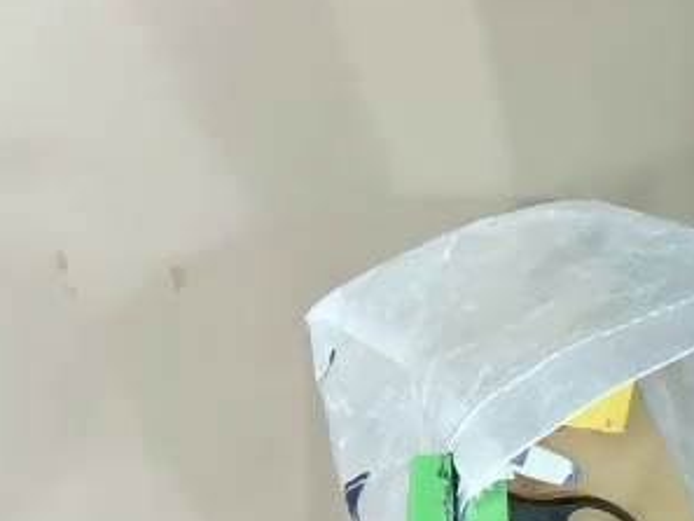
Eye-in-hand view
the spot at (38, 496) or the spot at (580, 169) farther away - The spot at (580, 169).
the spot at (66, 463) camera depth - 402 mm.
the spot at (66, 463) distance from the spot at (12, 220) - 122 mm.
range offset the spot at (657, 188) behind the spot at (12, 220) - 81 mm.
